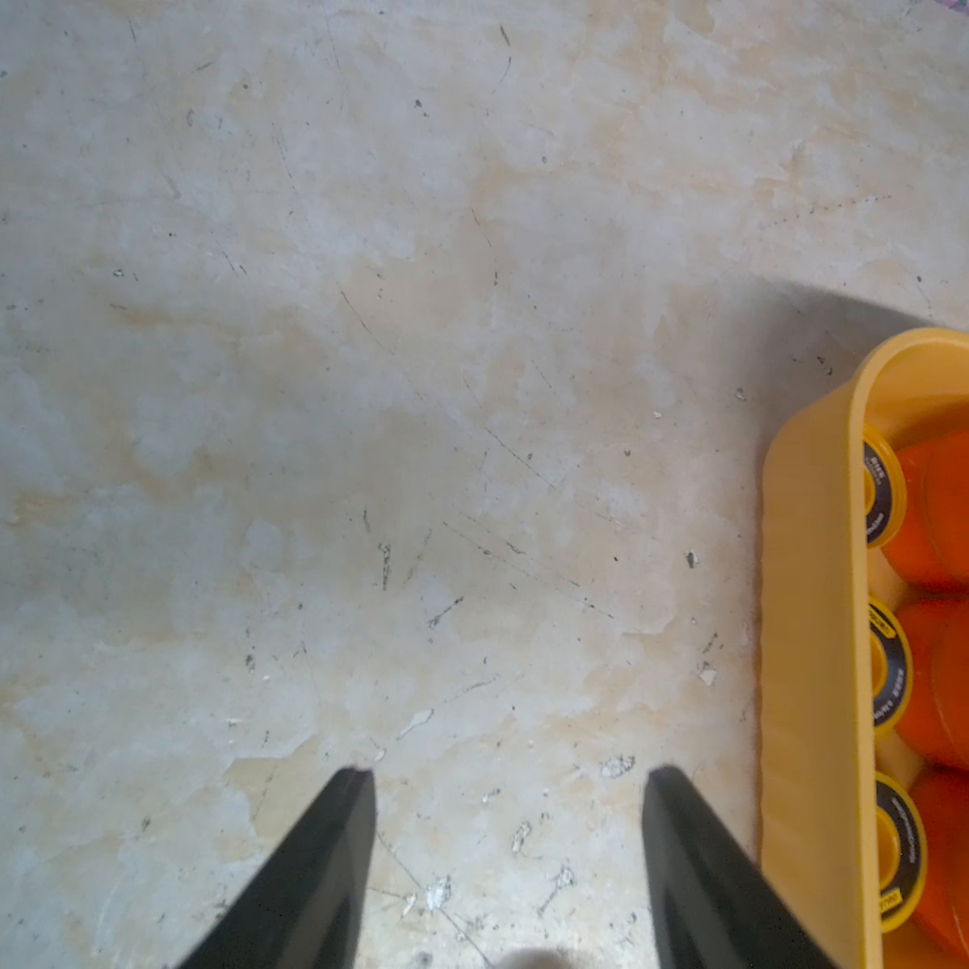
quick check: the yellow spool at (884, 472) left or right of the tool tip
right

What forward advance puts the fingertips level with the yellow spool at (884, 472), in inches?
6 inches

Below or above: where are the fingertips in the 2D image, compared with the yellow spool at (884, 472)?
below

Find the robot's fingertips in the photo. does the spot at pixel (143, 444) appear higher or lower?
higher

